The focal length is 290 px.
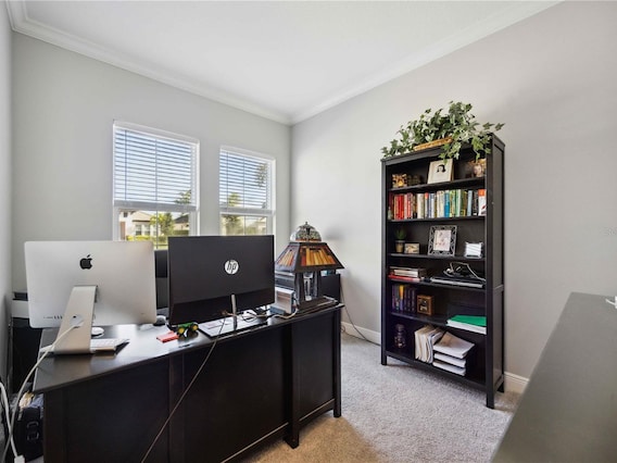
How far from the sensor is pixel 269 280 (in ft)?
5.26

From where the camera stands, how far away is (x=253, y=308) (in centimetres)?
153

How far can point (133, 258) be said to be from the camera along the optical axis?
123cm

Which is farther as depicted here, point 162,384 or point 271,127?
point 271,127

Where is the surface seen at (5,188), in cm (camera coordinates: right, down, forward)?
(-229, -32, 205)

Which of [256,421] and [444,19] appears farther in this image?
[444,19]

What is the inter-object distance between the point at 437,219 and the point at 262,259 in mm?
1654

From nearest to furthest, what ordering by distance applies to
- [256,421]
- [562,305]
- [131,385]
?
[131,385], [256,421], [562,305]

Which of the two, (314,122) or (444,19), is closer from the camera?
(444,19)

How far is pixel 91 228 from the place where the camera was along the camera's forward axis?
265cm

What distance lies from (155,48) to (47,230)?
6.40 ft

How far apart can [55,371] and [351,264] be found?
9.55 ft

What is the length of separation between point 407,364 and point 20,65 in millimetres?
4312

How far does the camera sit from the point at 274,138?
4.18 m

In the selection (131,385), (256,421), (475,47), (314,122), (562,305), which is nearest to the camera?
(131,385)

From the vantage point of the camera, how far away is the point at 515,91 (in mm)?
2356

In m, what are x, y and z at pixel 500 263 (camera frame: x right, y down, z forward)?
(1.52, 0.26, 2.35)

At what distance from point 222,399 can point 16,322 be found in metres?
1.91

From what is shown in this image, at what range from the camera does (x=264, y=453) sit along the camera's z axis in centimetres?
162

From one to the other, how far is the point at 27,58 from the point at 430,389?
4.36 meters

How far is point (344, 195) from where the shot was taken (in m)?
3.61

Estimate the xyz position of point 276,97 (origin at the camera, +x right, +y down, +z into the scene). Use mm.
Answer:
(-424, -1732, 3663)

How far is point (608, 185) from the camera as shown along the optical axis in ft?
6.58
